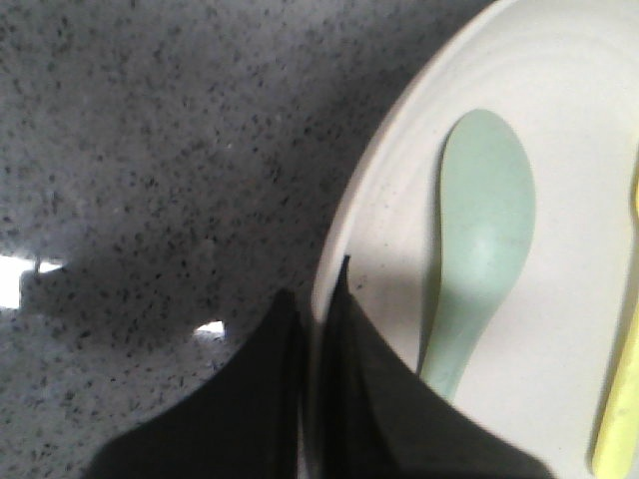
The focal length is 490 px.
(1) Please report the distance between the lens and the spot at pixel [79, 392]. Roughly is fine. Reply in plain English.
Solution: It's roughly 16 centimeters from the lens.
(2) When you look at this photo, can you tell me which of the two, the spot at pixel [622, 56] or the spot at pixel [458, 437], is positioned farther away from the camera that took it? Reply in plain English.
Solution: I think the spot at pixel [622, 56].
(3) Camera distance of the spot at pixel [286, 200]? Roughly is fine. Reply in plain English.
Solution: 18 centimeters or so.
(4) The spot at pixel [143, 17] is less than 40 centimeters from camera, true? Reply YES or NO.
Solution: YES
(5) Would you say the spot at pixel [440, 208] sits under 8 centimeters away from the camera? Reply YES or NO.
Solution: NO
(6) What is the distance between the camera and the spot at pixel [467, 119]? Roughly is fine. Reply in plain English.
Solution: It's roughly 18 centimeters from the lens.
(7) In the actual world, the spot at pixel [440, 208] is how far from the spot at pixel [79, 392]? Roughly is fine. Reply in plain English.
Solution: Approximately 14 centimeters.
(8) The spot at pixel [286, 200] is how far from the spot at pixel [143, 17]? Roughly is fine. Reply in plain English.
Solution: Around 8 centimeters, point to point.
